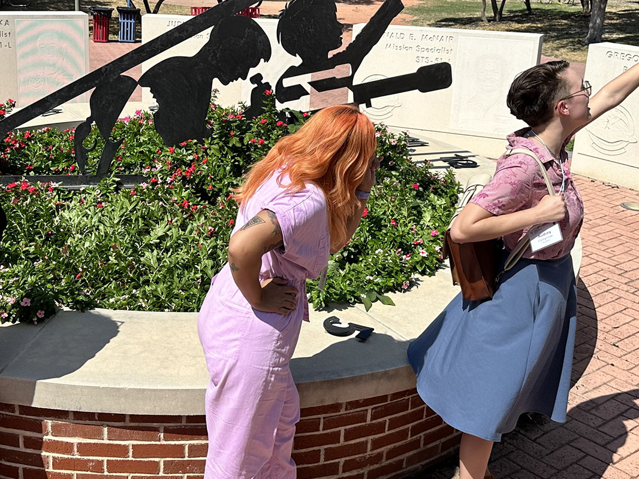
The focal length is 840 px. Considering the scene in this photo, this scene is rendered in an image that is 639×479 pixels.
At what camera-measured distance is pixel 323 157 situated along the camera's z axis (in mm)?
2670

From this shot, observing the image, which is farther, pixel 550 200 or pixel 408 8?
pixel 408 8

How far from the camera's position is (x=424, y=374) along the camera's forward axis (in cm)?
353

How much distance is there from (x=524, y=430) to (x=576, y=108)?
196 cm

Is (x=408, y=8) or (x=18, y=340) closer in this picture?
(x=18, y=340)

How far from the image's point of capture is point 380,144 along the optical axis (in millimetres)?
6306

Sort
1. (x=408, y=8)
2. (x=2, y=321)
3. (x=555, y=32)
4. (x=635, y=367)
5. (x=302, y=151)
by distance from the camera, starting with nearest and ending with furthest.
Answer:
(x=302, y=151) → (x=2, y=321) → (x=635, y=367) → (x=555, y=32) → (x=408, y=8)

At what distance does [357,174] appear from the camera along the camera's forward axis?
109 inches

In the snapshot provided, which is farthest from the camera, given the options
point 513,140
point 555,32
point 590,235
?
point 555,32

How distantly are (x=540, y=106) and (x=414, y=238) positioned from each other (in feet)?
5.84

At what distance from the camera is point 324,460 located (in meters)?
3.64

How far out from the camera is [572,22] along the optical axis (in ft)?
84.7

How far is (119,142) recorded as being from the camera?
5743 millimetres

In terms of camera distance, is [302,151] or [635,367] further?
[635,367]

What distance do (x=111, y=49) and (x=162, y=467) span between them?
1537cm

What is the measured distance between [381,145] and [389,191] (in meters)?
0.73

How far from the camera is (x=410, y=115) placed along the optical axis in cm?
964

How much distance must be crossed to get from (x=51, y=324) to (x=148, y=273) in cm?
69

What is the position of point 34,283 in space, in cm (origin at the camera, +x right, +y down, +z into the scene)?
(-135, 21, 390)

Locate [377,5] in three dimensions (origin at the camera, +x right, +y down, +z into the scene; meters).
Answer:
(2.31, -9.29, 32.64)

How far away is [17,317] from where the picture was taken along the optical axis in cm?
379

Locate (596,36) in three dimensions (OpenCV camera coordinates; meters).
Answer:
(6.68, -4.96, 20.52)

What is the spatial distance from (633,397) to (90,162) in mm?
3746
